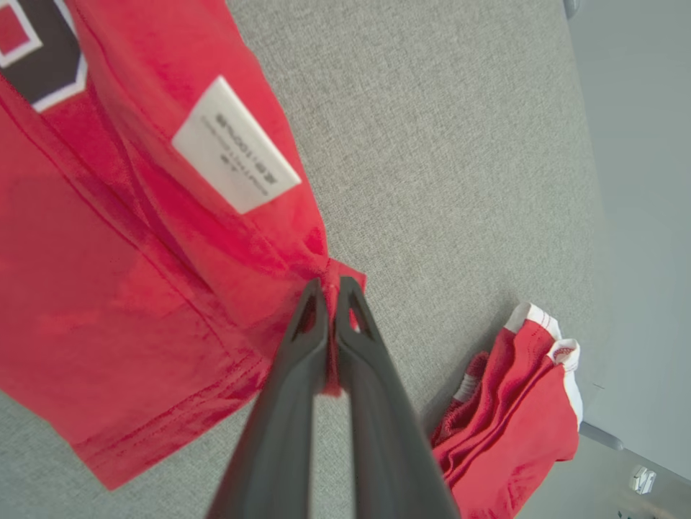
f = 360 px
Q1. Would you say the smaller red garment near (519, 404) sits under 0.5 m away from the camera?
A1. Yes.

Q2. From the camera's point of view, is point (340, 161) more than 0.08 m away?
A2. Yes.

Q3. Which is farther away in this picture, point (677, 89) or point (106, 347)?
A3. Point (677, 89).

